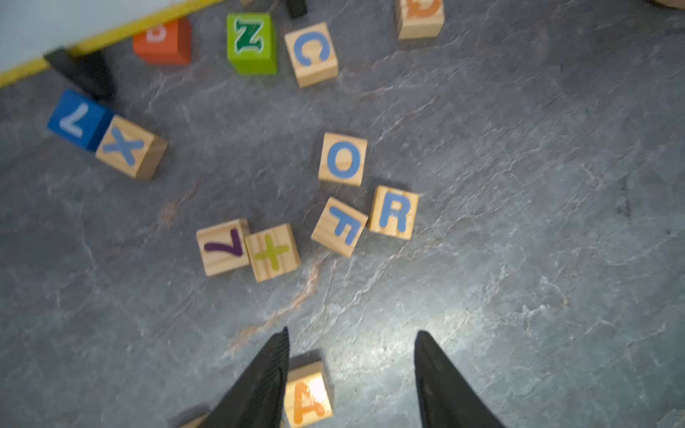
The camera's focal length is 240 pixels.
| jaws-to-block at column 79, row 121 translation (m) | left by 0.176, then up by 0.066, then forward by 0.105 |
